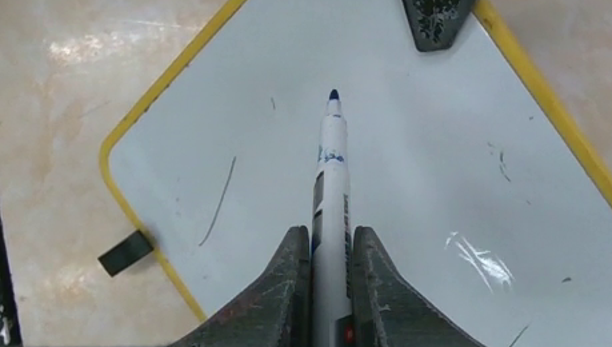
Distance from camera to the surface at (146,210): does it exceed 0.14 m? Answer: yes
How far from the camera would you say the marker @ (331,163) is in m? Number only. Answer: 0.158
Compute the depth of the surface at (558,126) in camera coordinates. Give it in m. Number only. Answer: 0.184
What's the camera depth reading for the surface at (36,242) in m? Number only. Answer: 0.332
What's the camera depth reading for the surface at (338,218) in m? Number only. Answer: 0.144
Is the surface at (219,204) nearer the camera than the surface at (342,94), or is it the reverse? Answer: surface at (342,94)
